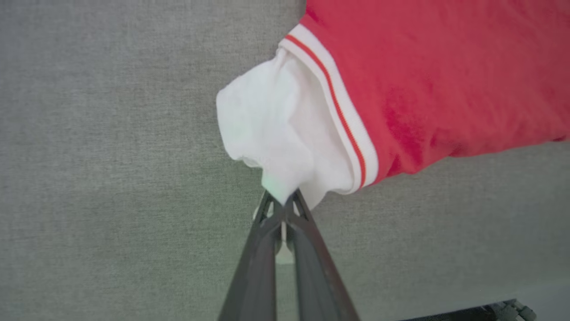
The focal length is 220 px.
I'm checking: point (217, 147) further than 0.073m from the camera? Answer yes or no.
yes
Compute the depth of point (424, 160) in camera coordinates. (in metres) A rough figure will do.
around 0.13m
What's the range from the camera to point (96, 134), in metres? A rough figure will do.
around 0.13m
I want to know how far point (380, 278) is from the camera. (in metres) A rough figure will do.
around 0.15m
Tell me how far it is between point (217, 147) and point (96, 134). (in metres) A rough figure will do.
around 0.07m
